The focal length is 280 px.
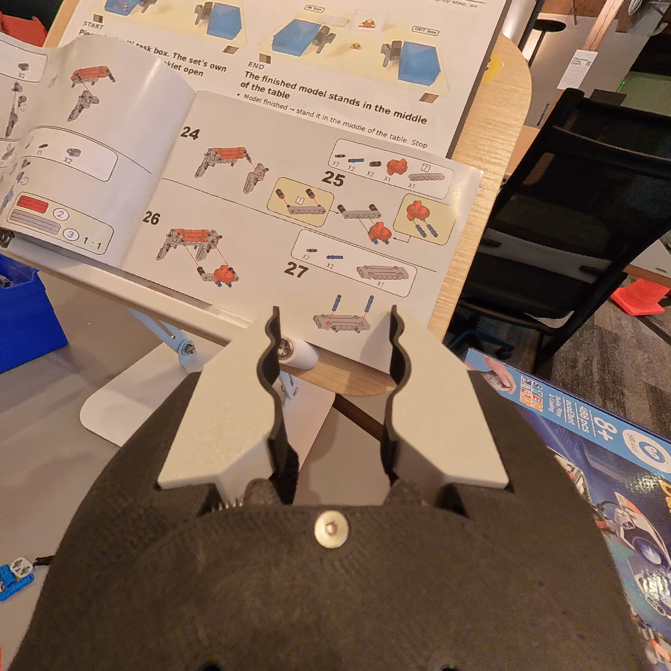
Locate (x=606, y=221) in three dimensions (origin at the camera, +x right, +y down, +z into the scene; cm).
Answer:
(77.0, -32.5, 80.0)

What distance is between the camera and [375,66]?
170mm

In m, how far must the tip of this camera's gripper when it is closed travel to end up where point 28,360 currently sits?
0.373

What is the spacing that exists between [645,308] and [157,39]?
3202mm

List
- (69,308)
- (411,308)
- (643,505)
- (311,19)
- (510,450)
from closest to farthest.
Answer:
1. (510,450)
2. (411,308)
3. (311,19)
4. (643,505)
5. (69,308)

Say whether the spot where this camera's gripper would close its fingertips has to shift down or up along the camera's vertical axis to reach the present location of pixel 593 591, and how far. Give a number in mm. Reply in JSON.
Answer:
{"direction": "down", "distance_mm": 57}

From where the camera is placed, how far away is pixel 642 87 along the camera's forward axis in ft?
16.073

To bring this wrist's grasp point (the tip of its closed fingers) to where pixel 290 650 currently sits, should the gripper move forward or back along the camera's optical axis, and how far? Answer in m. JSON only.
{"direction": "back", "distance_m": 0.115}

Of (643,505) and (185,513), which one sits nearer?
(185,513)

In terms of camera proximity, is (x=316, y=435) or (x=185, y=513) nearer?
(x=185, y=513)

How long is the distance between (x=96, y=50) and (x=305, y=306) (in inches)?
7.39

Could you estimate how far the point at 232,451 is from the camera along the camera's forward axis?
6.6 centimetres

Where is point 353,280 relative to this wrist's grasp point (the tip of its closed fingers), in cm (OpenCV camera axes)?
(0.9, -1.6, 0.4)

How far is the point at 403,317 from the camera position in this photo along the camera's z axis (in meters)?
0.122

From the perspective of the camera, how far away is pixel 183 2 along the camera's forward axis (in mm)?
192

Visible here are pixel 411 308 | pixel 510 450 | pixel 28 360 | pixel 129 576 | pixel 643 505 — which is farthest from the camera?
pixel 28 360

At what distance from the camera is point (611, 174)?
70.2cm

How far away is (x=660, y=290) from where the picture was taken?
2.125 metres

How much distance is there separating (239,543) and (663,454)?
432 millimetres

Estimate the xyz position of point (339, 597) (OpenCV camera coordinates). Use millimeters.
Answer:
(1, 39, 42)

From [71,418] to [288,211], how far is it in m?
0.297

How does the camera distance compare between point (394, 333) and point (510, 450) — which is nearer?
point (510, 450)

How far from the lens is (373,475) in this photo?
281mm

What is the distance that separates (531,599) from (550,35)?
7.707 metres

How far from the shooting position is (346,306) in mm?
155

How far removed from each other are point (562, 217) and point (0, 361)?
1.211 metres

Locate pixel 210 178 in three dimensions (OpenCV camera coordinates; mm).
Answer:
(-76, -95, 170)
